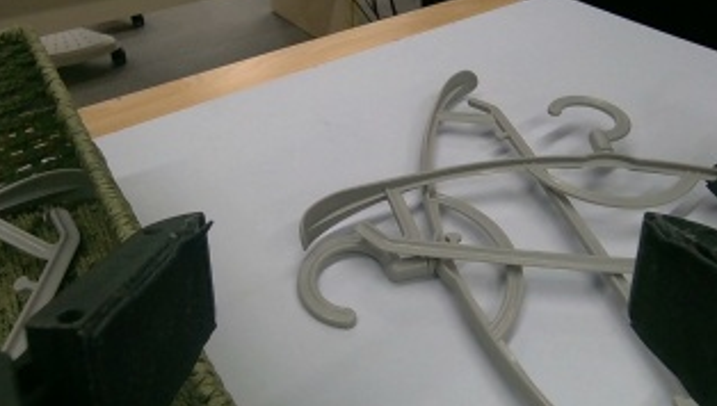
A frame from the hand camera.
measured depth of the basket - 0.18 m
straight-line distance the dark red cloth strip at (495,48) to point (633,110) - No dark red cloth strip visible
